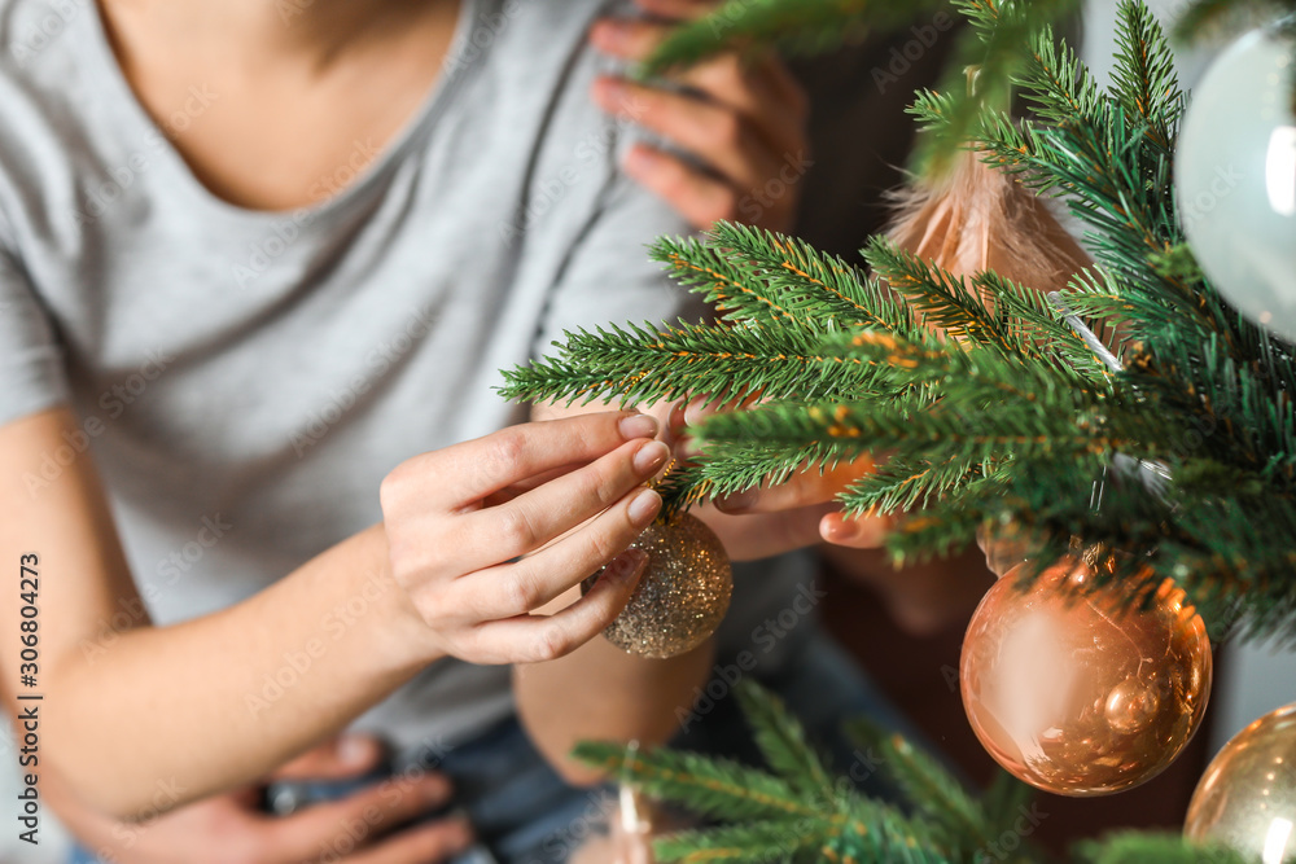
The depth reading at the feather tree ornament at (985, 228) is 18.3 inches.
